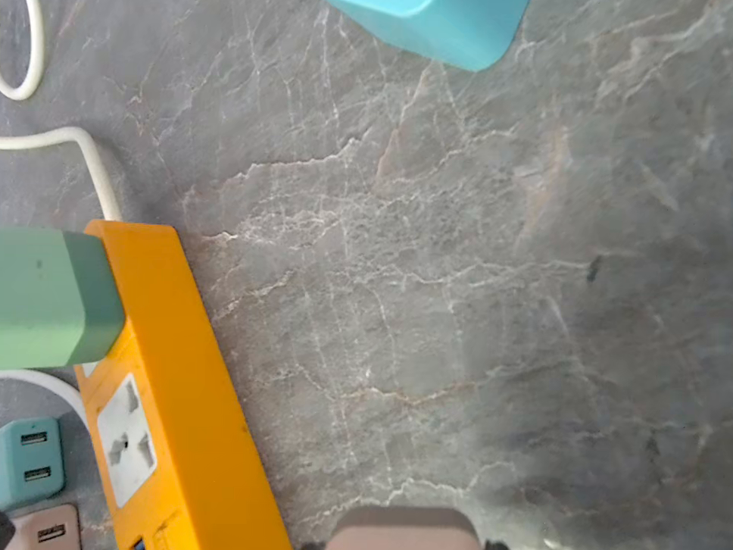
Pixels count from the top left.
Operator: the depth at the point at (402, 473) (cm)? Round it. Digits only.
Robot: 14
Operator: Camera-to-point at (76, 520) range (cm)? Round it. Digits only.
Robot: 28
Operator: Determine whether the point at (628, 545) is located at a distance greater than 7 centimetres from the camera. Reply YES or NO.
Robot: YES
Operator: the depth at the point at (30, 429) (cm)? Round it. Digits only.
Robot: 29
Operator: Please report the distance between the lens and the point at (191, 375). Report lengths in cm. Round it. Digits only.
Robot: 19
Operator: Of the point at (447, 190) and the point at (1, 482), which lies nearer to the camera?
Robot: point at (447, 190)
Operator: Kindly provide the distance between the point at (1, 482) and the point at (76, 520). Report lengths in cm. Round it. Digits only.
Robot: 4
